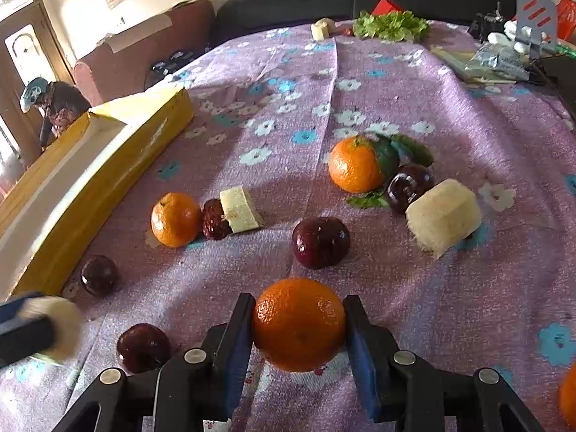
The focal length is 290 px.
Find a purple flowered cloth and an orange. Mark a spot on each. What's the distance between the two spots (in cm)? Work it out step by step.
Purple flowered cloth: at (257, 122), depth ≈ 26.2 cm
Orange: at (299, 315), depth ≈ 9.8 cm
Difference in the image plane ≈ 13.7 cm
Depth difference = 26.2 - 9.8 = 16.4 cm
Distance = sqrt(difference in the image plane^2 + depth difference^2) = sqrt(13.7^2 + 16.4^2) = 21.4 cm
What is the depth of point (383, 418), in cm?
6.3
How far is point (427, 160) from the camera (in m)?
0.168
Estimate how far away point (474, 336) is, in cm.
10.4
